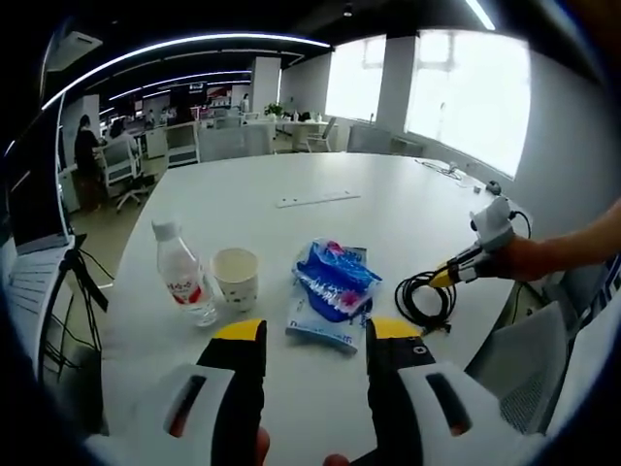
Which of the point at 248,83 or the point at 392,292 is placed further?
the point at 248,83

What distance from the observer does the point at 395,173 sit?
1067 mm

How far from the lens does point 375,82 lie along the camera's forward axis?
2.860 metres

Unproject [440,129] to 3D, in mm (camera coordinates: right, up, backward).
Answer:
(1688, 1414, -2181)

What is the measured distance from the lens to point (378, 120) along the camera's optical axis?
116.65 inches

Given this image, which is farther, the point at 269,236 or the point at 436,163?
the point at 436,163

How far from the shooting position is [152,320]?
0.772 ft

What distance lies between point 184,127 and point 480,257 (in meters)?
2.733

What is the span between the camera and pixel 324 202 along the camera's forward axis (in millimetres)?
640

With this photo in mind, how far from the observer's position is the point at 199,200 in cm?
58.3

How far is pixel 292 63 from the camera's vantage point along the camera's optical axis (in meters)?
4.972

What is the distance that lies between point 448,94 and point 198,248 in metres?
3.107

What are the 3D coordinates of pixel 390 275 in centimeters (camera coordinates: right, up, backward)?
(15.0, -8.6, -39.4)

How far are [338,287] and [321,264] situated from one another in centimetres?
5.0

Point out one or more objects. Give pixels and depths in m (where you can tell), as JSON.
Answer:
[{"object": "blue snack bag", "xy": [335, 277], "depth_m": 0.333}, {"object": "mesh chair", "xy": [524, 369]}, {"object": "paper cup", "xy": [236, 277]}, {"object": "flat white-and-blue packet", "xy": [320, 328], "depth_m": 0.269}, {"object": "round white table", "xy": [388, 218], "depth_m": 0.592}, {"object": "tripod", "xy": [90, 285]}]

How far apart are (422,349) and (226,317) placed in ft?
0.946

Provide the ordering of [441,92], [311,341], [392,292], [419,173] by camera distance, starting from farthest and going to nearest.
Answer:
1. [441,92]
2. [419,173]
3. [392,292]
4. [311,341]

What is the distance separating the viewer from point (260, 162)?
96.1 centimetres
